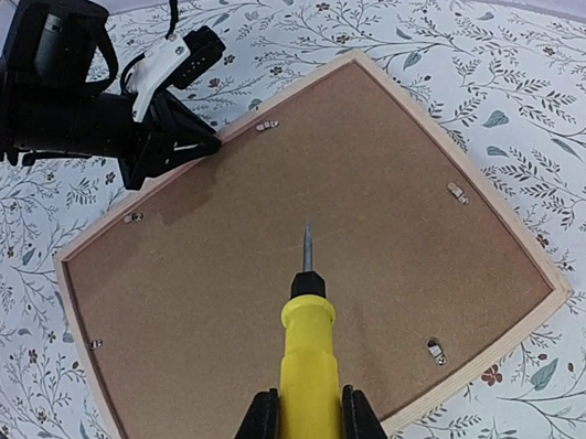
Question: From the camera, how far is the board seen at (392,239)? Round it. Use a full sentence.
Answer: The distance between the camera and the board seen at (392,239) comes out to 31 cm.

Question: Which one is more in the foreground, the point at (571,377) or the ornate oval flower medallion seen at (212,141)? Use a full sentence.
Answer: I'd need a view that shows the ornate oval flower medallion, and this one doesn't.

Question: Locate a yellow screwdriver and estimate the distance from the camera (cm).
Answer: (309,372), 10 cm

